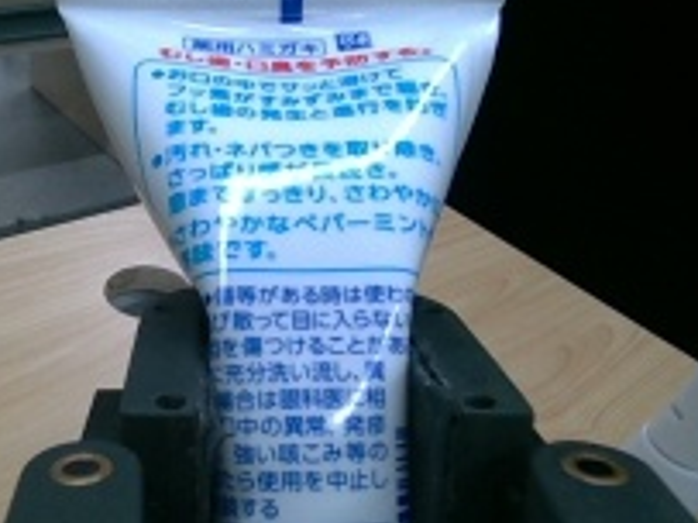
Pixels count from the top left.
1. am i right that the spot at column 87, row 159 is further from camera than the spot at column 369, row 91
Yes
2. Tell me if the spot at column 1, row 94 is farther away than the spot at column 424, row 352.
Yes
3. From the camera's point of view, which is nearer: the spot at column 510, row 283 or the spot at column 397, row 504?
spot at column 397, row 504
